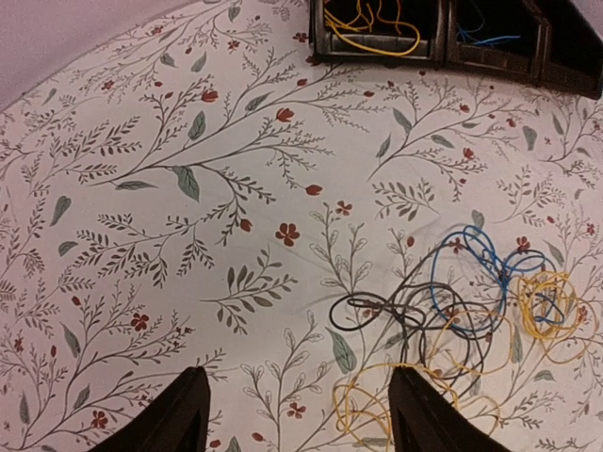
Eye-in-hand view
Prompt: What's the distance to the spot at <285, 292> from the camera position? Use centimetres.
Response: ~21.7 centimeters.

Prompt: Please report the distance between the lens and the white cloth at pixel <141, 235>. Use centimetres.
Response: ~22.9 centimeters.

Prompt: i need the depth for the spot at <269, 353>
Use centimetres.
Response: ~20.3 centimeters.

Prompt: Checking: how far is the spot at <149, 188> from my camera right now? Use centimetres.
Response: ~24.2 centimeters.

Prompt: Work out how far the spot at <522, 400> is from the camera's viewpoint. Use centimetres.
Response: ~18.4 centimeters.

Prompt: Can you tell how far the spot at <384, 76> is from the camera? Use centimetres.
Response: ~28.0 centimeters.

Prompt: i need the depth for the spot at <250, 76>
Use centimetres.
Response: ~27.9 centimeters.

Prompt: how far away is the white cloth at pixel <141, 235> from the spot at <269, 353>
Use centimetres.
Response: ~13.1 centimeters.

